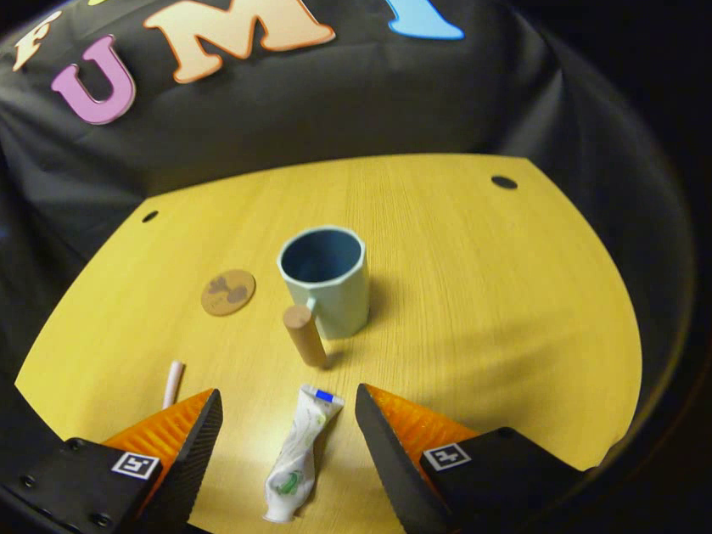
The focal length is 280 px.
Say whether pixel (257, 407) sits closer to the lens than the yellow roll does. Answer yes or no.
Not in view.
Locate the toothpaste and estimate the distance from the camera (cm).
(296, 458), 16.5 cm
